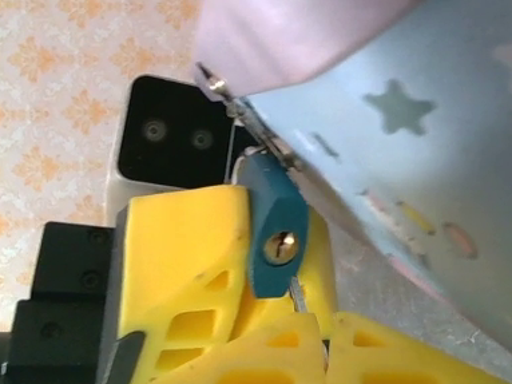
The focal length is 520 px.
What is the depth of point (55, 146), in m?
0.684
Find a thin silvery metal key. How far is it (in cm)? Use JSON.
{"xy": [297, 297], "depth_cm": 12.0}
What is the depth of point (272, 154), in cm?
12.6
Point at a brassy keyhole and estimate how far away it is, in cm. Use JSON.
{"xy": [282, 248], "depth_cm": 11.2}
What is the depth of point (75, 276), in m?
0.163
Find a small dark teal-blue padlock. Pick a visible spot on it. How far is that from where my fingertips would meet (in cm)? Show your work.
Where the fingertips would meet: pixel (332, 339), depth ≈ 9.3 cm
Small dark teal-blue padlock: pixel (272, 214), depth ≈ 11.0 cm
Forward = object depth - fingertip depth = 11.0 - 9.3 = 1.7 cm
Right of the fingertips ≈ -1.3 cm
Down from the fingertips ≈ -2.0 cm
Distance = √(forward² + right² + down²) = √(1.7² + (-1.3)² + (-2.0)²) = 2.9 cm
